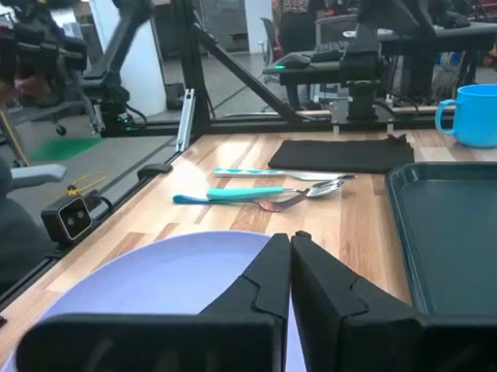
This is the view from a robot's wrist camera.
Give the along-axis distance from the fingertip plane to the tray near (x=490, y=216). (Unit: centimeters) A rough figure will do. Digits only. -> 26
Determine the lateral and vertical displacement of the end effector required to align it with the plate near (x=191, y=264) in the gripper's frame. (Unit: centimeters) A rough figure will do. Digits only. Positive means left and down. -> 8, 14
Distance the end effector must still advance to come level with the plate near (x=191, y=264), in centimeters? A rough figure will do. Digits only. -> 20
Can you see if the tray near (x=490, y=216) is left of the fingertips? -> No
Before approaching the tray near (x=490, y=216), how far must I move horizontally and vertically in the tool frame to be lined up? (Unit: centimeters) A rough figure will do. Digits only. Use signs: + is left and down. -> -26, 11
